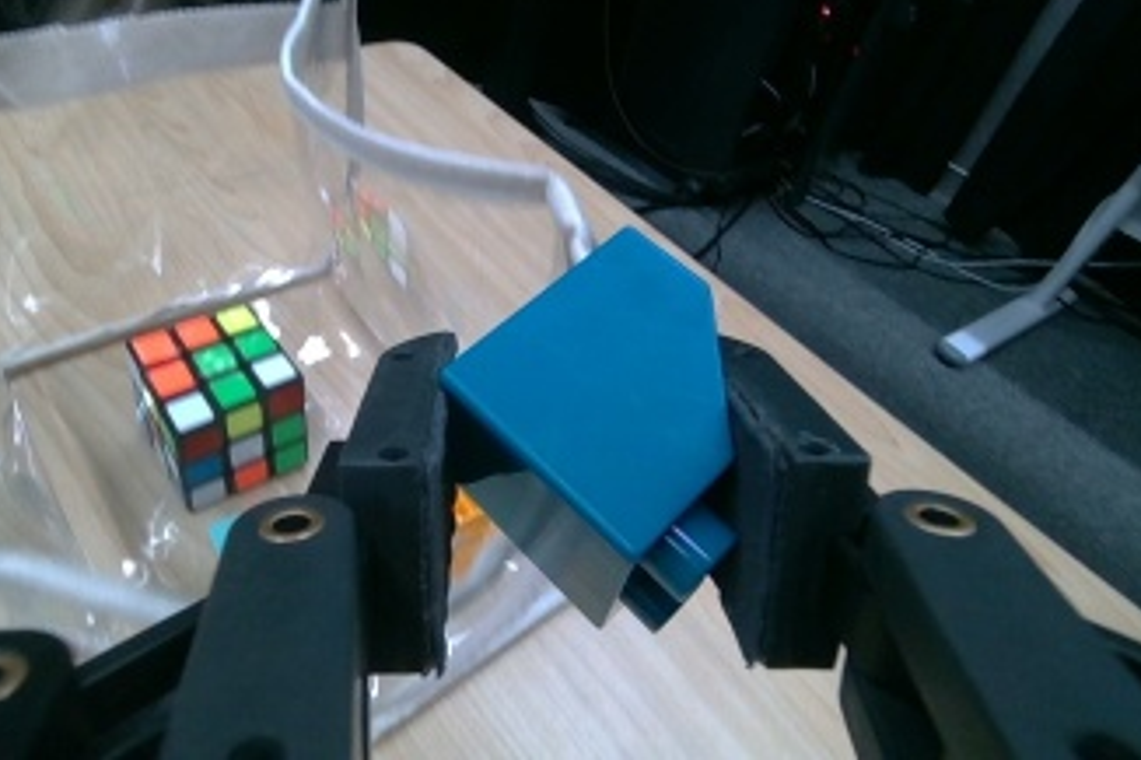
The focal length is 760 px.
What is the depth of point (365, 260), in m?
0.468
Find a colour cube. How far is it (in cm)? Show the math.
Pixel: (218, 380)
Endpoints: (188, 319), (257, 484)
Span in the image = sqrt((257 - 188)^2 + (484 - 319)^2) = 179 px
Physical span: about 7.7 cm
Distance from the camera = focal length * physical span / span in the image = 760 * 7.7 / 179 = 32.7 cm
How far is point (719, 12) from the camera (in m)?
1.560
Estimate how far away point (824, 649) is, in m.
0.077
